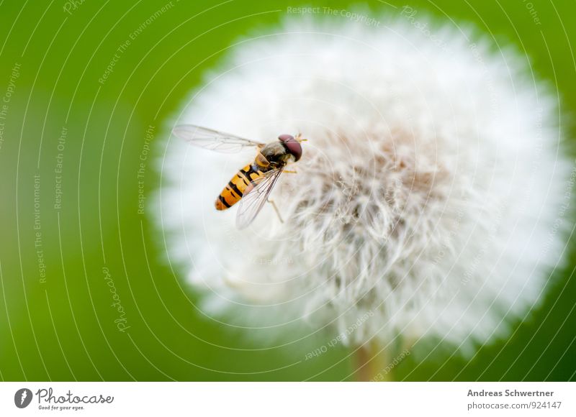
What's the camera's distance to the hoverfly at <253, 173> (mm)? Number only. 76
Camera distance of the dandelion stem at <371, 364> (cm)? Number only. 7.7
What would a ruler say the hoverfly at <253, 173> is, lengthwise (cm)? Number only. 1.3
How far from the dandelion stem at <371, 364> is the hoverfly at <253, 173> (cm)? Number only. 2.2
